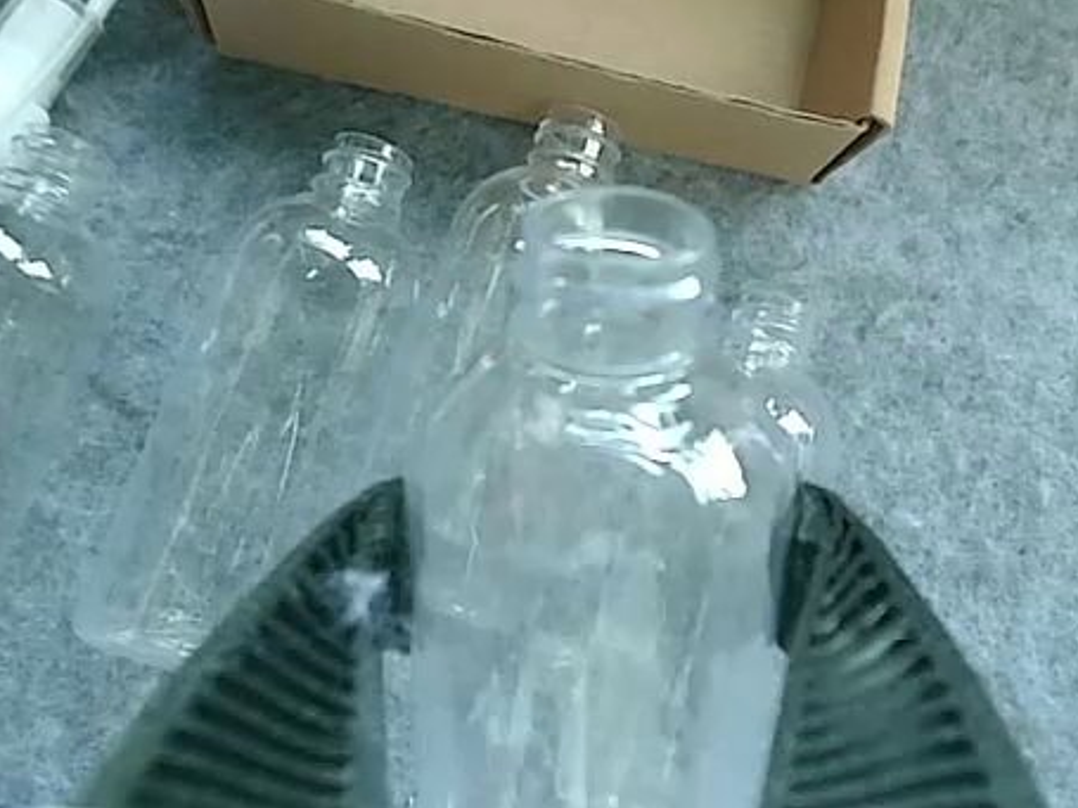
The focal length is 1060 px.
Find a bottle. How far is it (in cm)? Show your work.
Location: (254, 449)
Opposite edges: (160, 664), (393, 148)
Size in pixels = √((393 − 160)² + (664 − 148)²) = 566 px
Real size ≈ 12.3 cm
Distance from the camera = focal length × real size / size in pixels = 1060 × 12.3 / 566 = 23.0 cm
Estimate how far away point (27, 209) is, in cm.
23.5
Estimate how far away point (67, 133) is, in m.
0.24
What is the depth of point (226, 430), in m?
0.23
